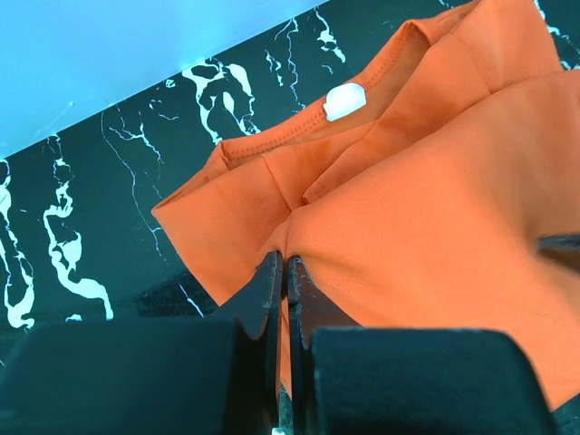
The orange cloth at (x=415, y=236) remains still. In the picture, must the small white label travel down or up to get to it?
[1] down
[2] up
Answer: [1] down
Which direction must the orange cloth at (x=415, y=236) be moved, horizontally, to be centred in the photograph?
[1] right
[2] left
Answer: [2] left
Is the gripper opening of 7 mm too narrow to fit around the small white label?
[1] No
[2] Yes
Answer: [2] Yes
